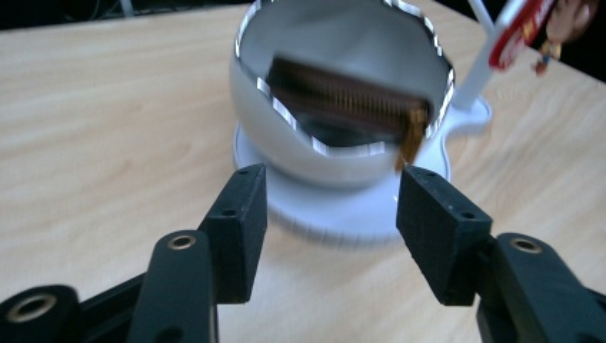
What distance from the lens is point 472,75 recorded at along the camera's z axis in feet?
0.910

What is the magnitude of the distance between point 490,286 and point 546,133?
1.072 ft

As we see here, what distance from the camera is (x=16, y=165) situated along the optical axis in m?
0.210

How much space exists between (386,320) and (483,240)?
12.2 centimetres

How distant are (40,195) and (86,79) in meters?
0.133

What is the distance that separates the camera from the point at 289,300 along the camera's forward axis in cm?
17.2

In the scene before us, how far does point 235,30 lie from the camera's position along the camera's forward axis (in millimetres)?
381

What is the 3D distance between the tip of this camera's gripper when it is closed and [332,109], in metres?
0.048

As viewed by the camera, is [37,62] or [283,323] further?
[37,62]

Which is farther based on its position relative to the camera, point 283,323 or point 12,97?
point 12,97

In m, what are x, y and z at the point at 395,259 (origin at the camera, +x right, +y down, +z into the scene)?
(0.058, 0.056, 0.197)

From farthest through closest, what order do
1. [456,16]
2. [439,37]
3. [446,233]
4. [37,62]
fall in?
[456,16] > [439,37] > [37,62] > [446,233]

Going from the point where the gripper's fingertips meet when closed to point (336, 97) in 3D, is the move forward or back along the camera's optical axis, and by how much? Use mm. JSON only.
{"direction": "forward", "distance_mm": 30}

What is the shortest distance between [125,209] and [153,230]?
0.086ft

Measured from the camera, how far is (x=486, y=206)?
23.6 centimetres

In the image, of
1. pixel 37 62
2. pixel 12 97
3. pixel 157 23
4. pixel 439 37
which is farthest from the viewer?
pixel 439 37

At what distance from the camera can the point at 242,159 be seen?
218mm

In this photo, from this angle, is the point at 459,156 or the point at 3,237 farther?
the point at 459,156

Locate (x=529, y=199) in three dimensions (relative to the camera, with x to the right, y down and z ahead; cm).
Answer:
(18.1, 2.2, 24.7)

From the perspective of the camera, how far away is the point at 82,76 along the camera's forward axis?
28.3 cm

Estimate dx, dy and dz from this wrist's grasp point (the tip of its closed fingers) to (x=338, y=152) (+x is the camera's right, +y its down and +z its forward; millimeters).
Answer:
(7, -17, 39)

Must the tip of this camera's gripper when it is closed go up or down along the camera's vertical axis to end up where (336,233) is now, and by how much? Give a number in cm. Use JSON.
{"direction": "down", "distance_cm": 3.0}

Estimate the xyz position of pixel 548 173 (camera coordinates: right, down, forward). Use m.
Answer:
(0.216, 0.002, 0.271)

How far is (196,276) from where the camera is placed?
5.6 centimetres

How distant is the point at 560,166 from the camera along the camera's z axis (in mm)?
280

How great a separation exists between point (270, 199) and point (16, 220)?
151mm

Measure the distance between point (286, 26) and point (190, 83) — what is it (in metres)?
0.124
